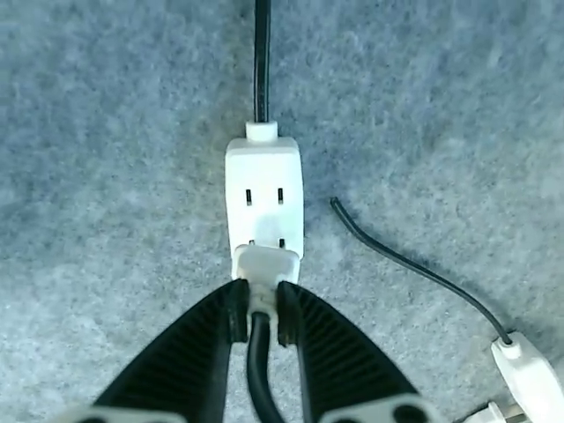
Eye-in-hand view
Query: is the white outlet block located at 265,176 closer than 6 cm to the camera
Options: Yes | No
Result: No
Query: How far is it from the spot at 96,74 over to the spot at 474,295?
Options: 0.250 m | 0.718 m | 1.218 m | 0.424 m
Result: 0.250 m
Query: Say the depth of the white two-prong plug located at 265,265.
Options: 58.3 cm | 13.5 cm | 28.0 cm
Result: 13.5 cm
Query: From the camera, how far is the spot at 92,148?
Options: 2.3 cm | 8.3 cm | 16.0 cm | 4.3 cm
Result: 16.0 cm
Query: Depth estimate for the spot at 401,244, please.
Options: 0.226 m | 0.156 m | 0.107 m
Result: 0.226 m
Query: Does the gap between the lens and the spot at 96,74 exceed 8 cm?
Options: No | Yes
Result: Yes
